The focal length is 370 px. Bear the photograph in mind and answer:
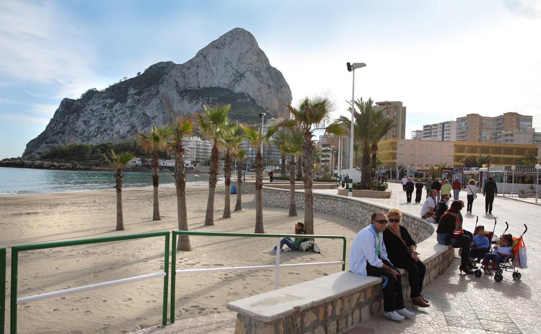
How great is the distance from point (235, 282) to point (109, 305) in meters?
2.24

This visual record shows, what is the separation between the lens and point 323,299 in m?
3.22

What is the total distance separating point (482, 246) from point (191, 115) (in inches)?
435

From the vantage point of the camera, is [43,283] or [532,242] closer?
[43,283]

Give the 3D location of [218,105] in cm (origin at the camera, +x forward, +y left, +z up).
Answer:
(1533, 217, 257)

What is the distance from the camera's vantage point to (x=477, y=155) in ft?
250

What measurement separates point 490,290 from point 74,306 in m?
6.30

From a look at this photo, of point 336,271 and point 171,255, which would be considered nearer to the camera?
point 171,255

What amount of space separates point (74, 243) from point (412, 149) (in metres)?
80.4

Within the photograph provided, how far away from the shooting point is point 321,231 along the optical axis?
15.6 meters

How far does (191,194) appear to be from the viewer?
4109 centimetres

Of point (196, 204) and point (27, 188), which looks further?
point (27, 188)

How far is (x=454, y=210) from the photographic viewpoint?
20.9 ft

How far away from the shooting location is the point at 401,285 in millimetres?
4488

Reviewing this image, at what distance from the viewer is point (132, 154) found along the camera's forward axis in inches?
709

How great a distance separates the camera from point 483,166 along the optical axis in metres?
43.7

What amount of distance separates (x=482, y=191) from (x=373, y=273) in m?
31.8

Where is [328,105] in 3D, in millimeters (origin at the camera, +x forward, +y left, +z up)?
(13312, -2108, 2250)

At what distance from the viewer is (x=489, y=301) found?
4.80 meters

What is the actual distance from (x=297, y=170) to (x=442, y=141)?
4388 cm

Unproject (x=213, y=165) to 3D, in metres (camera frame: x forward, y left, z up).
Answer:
(16.94, 2.64, 0.07)

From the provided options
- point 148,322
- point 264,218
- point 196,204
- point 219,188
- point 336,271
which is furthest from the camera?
point 219,188

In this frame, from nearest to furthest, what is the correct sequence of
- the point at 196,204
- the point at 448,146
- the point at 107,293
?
the point at 107,293
the point at 196,204
the point at 448,146
